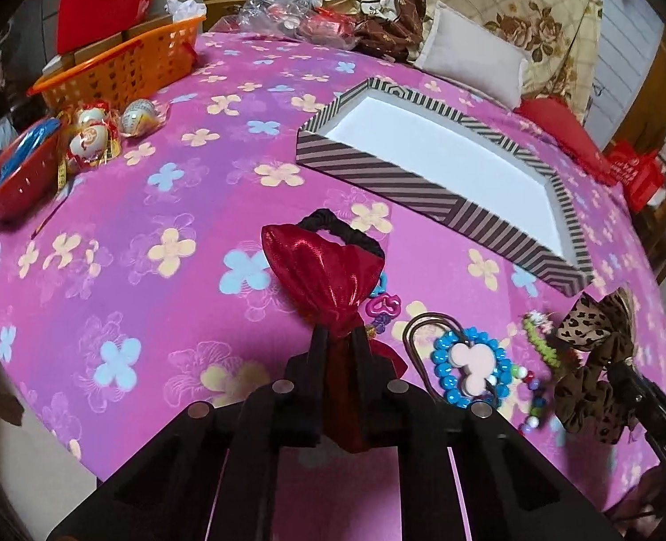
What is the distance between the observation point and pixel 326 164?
0.744 ft

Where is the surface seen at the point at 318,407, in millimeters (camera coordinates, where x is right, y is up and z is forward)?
(-4, -37, 68)

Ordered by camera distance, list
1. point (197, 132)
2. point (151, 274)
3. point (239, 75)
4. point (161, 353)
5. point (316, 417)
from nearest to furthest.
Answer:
point (316, 417) → point (161, 353) → point (151, 274) → point (197, 132) → point (239, 75)

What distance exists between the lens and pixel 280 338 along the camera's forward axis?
6.07 inches

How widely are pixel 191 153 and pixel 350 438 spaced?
273 millimetres

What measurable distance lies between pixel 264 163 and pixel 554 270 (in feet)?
0.966

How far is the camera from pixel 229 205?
20.1 centimetres

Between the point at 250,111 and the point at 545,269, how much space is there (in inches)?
14.54

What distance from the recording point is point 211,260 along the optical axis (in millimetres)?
173

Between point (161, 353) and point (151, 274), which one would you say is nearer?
point (161, 353)

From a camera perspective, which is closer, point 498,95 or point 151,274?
point 151,274

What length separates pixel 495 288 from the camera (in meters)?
0.201

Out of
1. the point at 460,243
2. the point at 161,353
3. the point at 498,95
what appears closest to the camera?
the point at 161,353

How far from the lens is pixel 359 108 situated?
323 millimetres

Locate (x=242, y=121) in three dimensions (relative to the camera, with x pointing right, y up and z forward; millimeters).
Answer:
(-106, 172, 272)

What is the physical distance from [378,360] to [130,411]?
5.69 inches

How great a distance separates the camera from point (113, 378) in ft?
0.386

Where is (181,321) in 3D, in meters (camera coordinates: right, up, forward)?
(-0.093, -0.031, 0.148)

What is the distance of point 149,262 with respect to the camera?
163mm

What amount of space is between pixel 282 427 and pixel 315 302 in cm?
6.4

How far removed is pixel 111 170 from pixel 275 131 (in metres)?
0.189

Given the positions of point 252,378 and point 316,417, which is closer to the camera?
point 316,417

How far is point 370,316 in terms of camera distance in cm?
17.0
